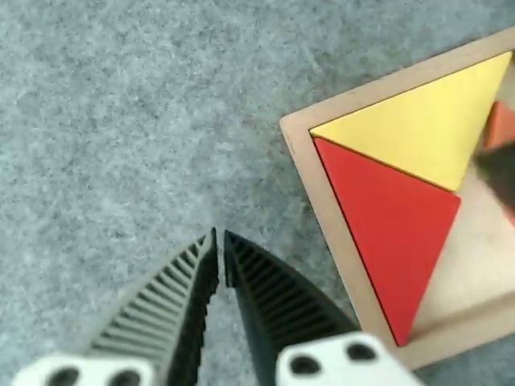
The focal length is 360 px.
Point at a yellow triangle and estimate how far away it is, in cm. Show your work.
Position in the image: (418, 133)
Edge pixels: (409, 90), (448, 190)
Span in pixels = sqrt((448 - 409)^2 + (190 - 90)^2) = 107 px
Physical span: about 4.8 cm
Distance from the camera = focal length * physical span / span in pixels = 360 * 4.8 / 107 = 16.1 cm
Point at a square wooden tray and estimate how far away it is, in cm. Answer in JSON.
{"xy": [330, 200], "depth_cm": 16.2}
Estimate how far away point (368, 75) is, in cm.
17.3
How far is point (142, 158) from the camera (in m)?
0.17
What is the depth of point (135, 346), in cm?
8.0
